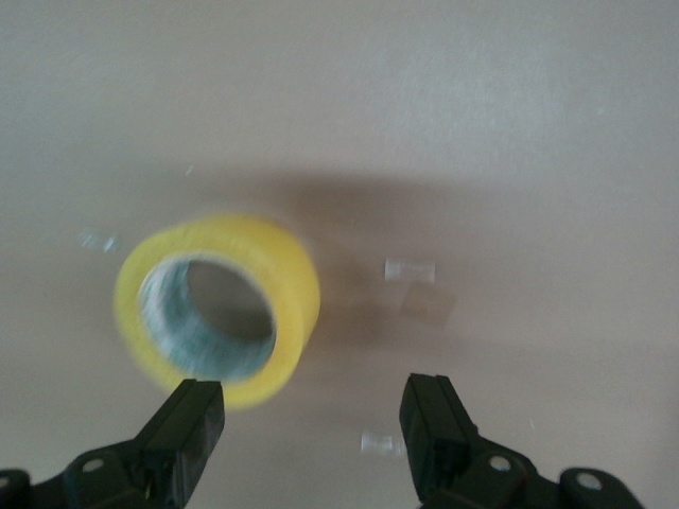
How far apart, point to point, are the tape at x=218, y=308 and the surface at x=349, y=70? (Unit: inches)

~6.6 inches

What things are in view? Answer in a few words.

A roll of tape, black gripper fingers, a plain surface

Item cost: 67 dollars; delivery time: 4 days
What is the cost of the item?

The item costs 67 dollars.

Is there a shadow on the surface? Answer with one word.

Yes

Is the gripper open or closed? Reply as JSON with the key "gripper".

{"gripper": "open"}

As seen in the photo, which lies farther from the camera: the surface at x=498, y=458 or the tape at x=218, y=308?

the tape at x=218, y=308

